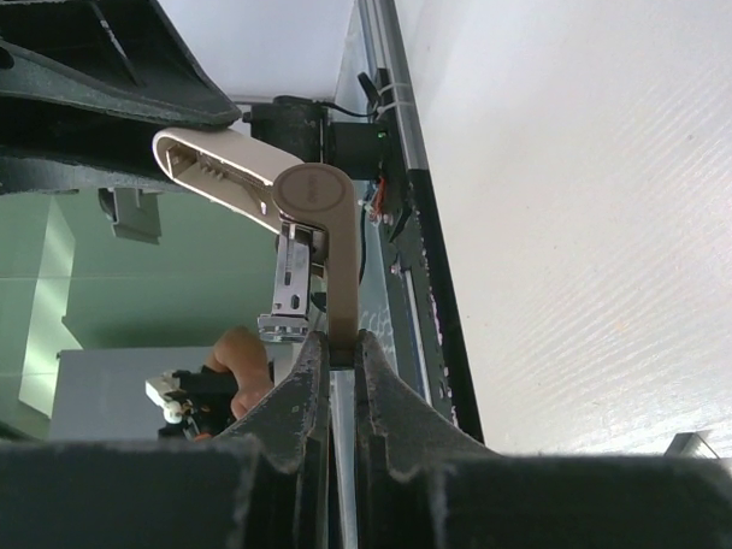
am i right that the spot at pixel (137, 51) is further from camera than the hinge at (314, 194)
Yes

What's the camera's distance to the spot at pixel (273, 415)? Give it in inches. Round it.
About 3 inches

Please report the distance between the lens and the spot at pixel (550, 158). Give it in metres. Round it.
About 0.29 metres

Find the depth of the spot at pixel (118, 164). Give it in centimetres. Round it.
About 20 centimetres

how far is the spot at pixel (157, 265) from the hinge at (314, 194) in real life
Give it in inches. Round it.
About 74 inches

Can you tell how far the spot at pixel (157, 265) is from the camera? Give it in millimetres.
About 1870 millimetres

